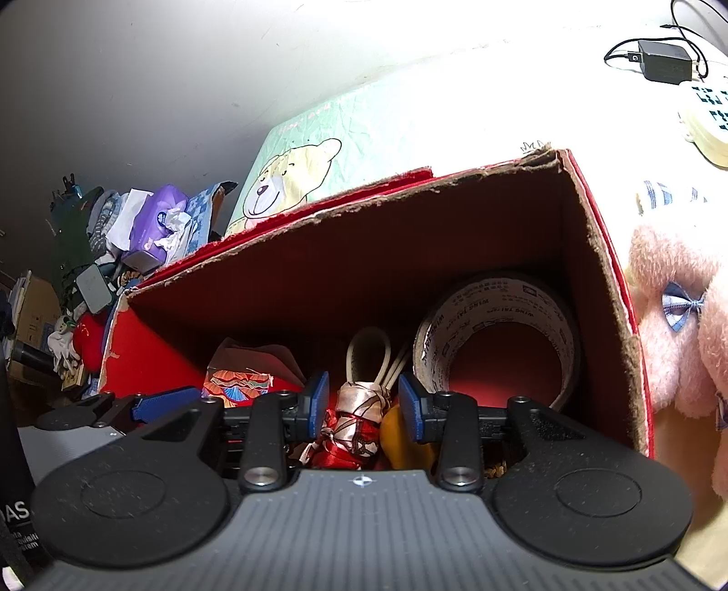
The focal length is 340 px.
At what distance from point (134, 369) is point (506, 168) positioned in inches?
10.87

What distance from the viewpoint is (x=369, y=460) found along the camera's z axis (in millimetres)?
185

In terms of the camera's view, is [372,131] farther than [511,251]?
Yes

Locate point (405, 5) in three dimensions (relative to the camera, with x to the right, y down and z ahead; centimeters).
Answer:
(5.6, -39.5, 33.2)

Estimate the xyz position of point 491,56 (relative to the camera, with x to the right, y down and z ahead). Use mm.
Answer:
(174, -327, 353)

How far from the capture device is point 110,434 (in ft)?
0.40

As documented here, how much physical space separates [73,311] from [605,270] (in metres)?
0.88

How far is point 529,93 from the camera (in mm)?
292

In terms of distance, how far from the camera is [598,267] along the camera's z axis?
0.08 meters

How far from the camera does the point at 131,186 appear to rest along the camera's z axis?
2.231 ft

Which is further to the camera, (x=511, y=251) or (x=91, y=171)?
(x=91, y=171)

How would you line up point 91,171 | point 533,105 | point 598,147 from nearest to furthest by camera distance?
point 598,147
point 533,105
point 91,171

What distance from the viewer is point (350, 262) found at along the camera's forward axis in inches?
6.61

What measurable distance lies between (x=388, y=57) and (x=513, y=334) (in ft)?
1.43

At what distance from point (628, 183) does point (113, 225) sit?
773 mm

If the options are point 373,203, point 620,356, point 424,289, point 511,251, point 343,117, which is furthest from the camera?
point 343,117

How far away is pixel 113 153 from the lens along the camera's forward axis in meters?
0.57

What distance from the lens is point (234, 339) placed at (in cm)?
28.4

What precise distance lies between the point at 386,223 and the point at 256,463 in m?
0.11

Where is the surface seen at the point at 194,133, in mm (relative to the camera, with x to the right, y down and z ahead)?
(-334, -321, 553)

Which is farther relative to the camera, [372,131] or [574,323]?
[372,131]

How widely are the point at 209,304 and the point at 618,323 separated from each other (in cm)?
23.1

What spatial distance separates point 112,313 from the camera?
485 millimetres
